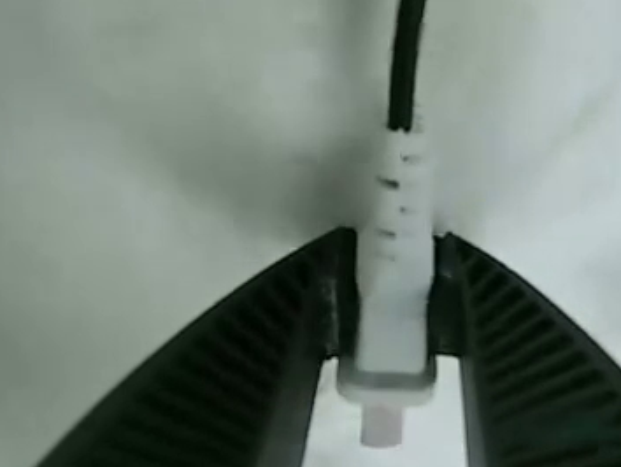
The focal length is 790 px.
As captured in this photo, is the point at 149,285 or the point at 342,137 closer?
the point at 342,137

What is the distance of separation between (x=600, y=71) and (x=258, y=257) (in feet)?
0.20

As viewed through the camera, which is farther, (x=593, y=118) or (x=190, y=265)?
(x=190, y=265)

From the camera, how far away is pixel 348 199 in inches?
4.72

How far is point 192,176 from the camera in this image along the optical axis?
12.1 centimetres

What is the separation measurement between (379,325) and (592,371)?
0.106 ft

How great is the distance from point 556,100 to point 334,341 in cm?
4.7

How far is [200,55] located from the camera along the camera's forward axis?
109mm

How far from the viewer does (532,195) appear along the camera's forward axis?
115 millimetres

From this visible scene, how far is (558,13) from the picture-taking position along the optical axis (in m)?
0.10

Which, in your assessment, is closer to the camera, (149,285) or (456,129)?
(456,129)

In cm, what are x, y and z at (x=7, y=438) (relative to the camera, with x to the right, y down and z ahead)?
(-5.7, 3.8, 16.3)

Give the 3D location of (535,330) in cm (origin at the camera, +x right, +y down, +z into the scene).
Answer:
(2.9, 1.3, 10.3)

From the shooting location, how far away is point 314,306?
0.11 m

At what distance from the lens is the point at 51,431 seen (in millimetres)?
160

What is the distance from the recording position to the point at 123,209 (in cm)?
12.7

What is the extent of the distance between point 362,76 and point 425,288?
0.03 meters

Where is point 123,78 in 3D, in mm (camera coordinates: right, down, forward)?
(-26, -22, 113)

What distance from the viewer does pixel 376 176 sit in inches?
4.46

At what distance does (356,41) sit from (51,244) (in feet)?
0.20

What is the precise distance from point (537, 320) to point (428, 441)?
0.05 m
